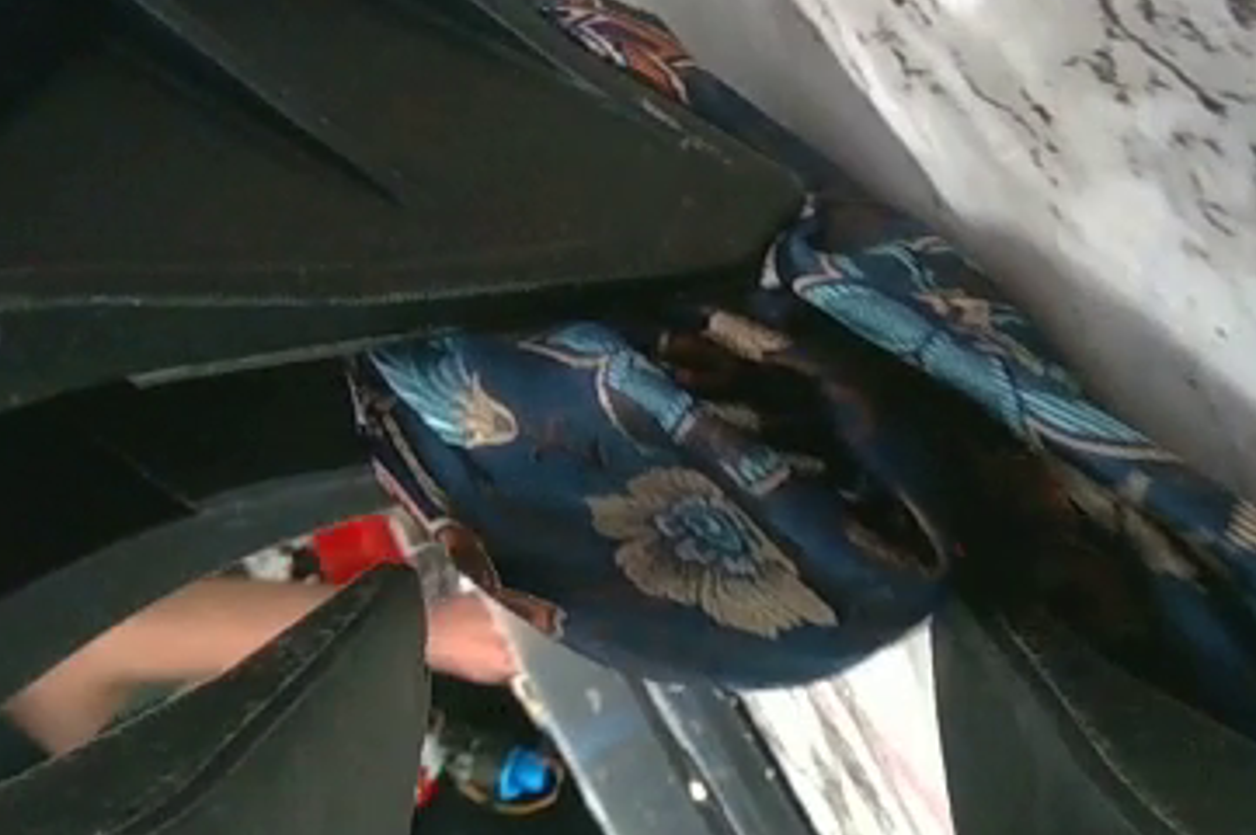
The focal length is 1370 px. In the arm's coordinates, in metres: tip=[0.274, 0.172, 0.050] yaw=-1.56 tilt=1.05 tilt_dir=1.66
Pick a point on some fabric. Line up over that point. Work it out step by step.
Fabric: at (735, 492)
Going straight down, the gripper lands at: (966, 443)
Gap right in the picture: about 0.006 m (measured in the arm's xy plane; from this camera angle, the point appears left of the landing spot)
Gap up in the picture: about 0.024 m (measured in the arm's xy plane; from this camera angle, the point appears below the landing spot)
Picture right, in the arm's axes = (cos(yaw), sin(yaw)) = (cos(-1.56), sin(-1.56)) = (0.011, -1.000)
Picture up, in the arm's axes = (-sin(yaw), cos(yaw)) = (1.000, 0.011)
Move = gap right * picture right + gap up * picture up = 0.006 * (0.011, -1.000) + 0.024 * (1.000, 0.011) = (0.024, -0.006) m
New position = tip + move = (0.274, 0.172) + (0.024, -0.006) = (0.298, 0.166) m
Length of the move = sqrt(0.024^2 + (-0.006)^2) = 0.025 m
Lined up before the move (within 0.02 m)? 0.025 >= 0.02, so no
